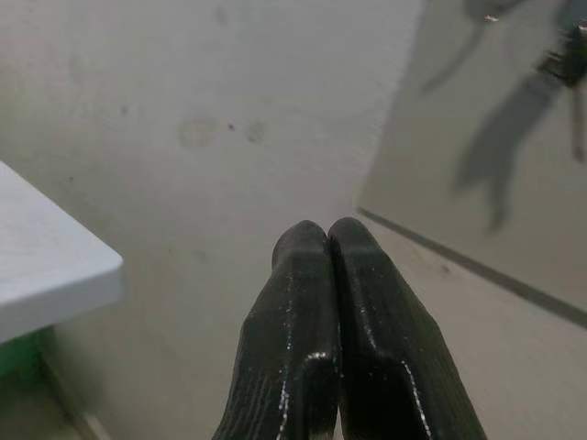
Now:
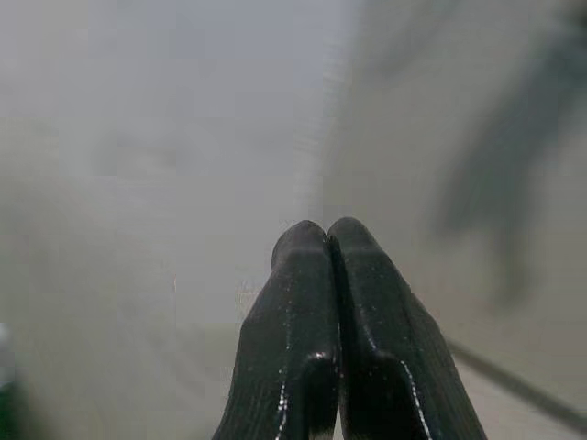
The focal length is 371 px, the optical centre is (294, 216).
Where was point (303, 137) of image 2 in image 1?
[339, 123]
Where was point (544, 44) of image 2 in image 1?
[482, 79]
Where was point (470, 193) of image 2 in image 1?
[442, 159]
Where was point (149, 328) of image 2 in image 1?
[197, 269]
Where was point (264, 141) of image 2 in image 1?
[310, 125]
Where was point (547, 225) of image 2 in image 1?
[481, 175]
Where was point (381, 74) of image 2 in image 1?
[393, 87]
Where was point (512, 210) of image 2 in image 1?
[464, 168]
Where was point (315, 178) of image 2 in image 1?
[346, 150]
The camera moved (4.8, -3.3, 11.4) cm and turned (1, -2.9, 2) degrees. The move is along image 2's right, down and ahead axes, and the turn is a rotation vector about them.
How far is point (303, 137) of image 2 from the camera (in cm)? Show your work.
In image 1: (339, 123)
Lens distortion: small
With the camera's turn undone = (339, 123) rotated by (-1, 2.9, -2) degrees = (355, 127)
Shift in x = 355 - 303 = 52 px
Pixels from centre = 355 - 294 = 61 px
Depth = (focal length * move right - pixels from centre * move ahead) / shift = (371 * 4.8 - 61 * 11.4) / 52 = (1780.8 - 695.4) / 52 = 1085.4 / 52 = 20.9 cm
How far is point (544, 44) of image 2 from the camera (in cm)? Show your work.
In image 1: (482, 79)
Lens distortion: small
With the camera's turn undone = (482, 79) rotated by (-1, 2.9, -2) degrees = (500, 76)
Shift in x = 500 - 544 = -44 px
Pixels from centre = 500 - 294 = 206 px
Depth = (focal length * move right - pixels from centre * move ahead) / shift = (371 * 4.8 - 206 * 11.4) / (-44) = (1780.8 - 2348.4) / (-44) = -567.6 / (-44) = 12.9 cm
